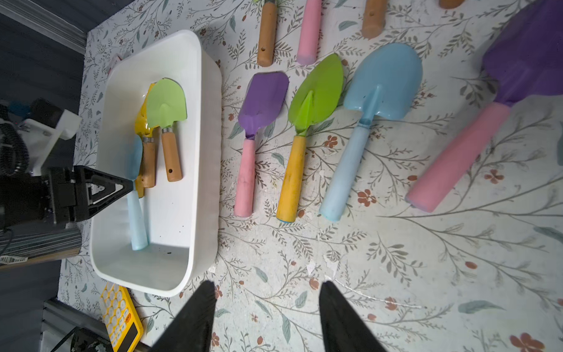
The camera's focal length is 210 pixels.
* **Euclidean distance the surface at 378,196 to the surface at 126,148:** 45 centimeters
* **the surface at 218,222 camera depth:** 33 centimeters
* **lens-to-surface at 126,148 distance:** 39 centimeters
* **the surface at 28,305 depth (from camera):** 50 centimeters
* **the surface at 28,305–the surface at 321,32 distance:** 89 centimeters
